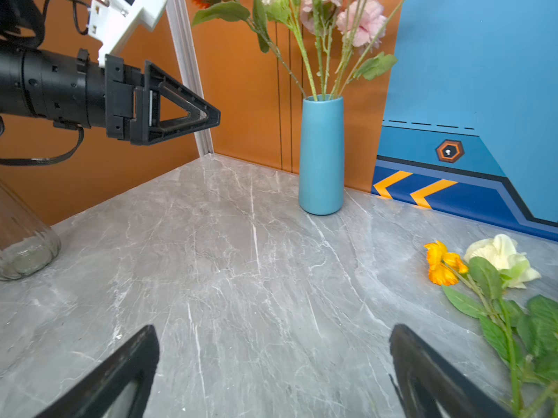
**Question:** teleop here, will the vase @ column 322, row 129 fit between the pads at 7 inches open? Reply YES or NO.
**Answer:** YES

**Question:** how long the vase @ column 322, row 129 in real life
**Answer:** The object referred to as the vase @ column 322, row 129 is roughly 8.3 inches long.

